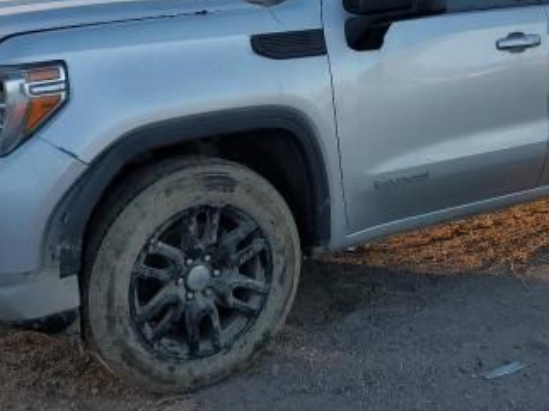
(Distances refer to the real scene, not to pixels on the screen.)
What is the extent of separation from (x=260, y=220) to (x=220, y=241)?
0.55ft

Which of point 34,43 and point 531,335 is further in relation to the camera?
point 531,335

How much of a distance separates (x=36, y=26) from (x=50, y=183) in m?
0.54

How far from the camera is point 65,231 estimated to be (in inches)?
125

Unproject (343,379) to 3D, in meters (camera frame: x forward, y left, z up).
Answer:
(3.62, -0.26, -0.66)

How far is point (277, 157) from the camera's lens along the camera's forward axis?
374 cm

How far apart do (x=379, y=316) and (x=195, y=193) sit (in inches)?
48.8

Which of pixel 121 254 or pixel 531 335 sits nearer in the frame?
pixel 121 254

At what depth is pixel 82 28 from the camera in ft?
10.5

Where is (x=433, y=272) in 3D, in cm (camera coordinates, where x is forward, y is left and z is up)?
(480, -81, -34)

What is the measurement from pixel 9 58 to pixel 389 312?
205 centimetres

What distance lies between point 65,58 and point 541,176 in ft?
8.03

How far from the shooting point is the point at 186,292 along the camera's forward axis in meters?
3.49

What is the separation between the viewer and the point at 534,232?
5412 mm

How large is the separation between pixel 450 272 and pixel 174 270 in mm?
1847

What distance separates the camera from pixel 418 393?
3485 millimetres

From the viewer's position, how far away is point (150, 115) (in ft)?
10.6

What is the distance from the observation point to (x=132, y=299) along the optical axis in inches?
133

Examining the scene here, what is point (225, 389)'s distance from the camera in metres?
3.56

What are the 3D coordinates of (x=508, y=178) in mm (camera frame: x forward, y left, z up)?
(4349, -1093, 126)

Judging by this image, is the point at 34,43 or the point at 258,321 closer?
the point at 34,43
